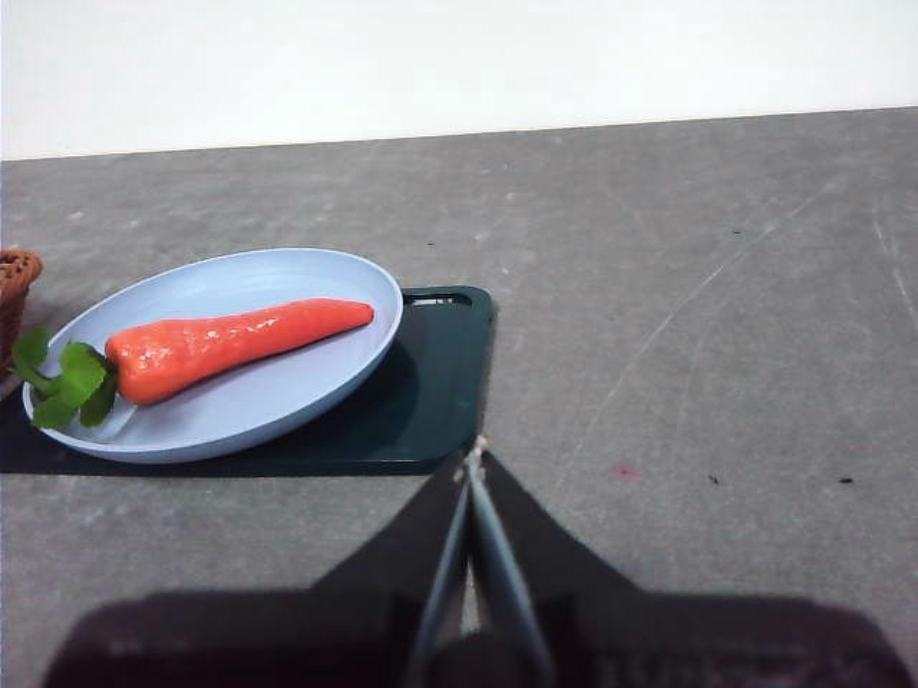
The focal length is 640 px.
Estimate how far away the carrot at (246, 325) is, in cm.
32.4
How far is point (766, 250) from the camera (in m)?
0.435
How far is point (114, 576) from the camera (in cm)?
26.2
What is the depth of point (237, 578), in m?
0.256
